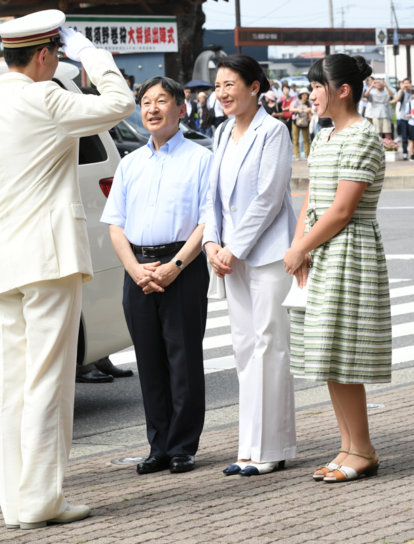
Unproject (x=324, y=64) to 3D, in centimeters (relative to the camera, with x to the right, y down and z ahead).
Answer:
(55, -97, 409)

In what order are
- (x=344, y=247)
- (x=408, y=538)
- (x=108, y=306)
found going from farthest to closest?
(x=108, y=306)
(x=344, y=247)
(x=408, y=538)

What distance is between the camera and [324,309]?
4000 mm

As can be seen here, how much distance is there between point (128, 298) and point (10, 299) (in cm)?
102

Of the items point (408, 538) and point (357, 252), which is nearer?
point (408, 538)

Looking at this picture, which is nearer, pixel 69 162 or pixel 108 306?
pixel 69 162

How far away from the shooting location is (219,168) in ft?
14.6

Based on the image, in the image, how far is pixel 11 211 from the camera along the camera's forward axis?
3652 mm

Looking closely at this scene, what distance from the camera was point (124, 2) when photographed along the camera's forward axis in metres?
25.3

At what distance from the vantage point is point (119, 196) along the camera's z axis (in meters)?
4.71

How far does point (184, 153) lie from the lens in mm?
4656

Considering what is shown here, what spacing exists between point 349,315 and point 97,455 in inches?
72.3

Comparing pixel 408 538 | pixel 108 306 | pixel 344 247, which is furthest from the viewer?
pixel 108 306

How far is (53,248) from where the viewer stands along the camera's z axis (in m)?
3.62

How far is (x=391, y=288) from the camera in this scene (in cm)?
998

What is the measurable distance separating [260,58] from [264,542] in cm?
5528

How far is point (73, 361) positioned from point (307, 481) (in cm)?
126

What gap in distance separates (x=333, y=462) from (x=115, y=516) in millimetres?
1082

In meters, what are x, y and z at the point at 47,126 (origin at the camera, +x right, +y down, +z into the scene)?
(-0.65, -0.59, 3.56)

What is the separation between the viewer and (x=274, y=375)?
4371 mm

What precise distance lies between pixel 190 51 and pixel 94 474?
81.1 ft

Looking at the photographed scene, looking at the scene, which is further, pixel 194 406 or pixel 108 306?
pixel 108 306

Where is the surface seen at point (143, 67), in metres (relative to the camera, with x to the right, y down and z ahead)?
(-1.99, -6.36, 27.31)
